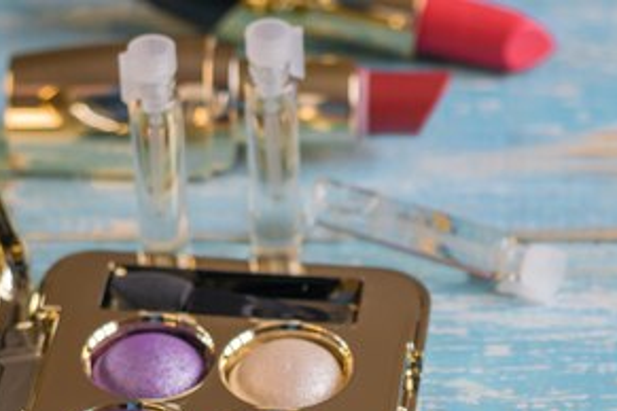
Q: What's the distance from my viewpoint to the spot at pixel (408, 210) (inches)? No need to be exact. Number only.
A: 19
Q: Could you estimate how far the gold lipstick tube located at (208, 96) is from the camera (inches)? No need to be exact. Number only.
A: 19
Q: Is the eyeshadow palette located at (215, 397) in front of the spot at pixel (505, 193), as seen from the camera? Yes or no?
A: Yes.
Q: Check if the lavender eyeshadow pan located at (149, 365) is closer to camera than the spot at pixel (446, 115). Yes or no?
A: Yes.
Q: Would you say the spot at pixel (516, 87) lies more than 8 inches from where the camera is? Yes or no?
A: Yes.
